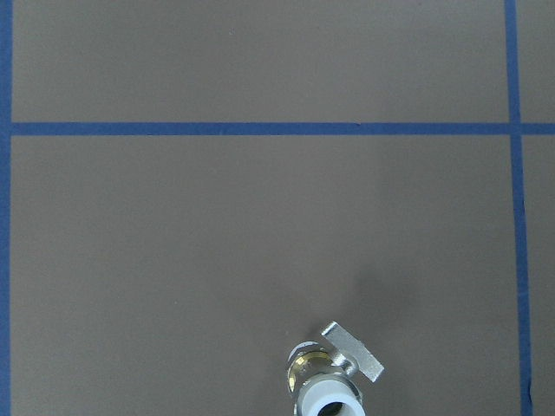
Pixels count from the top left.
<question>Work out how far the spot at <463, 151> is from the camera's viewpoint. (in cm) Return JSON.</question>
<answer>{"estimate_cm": 33.3}</answer>
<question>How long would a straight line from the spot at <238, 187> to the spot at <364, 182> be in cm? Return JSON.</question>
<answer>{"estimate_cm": 10.2}</answer>
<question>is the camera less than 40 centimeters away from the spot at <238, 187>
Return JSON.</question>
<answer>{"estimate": true}</answer>
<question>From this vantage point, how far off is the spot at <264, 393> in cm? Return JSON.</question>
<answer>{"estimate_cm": 31.6}</answer>
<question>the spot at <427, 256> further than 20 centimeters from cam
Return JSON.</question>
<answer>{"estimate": true}</answer>
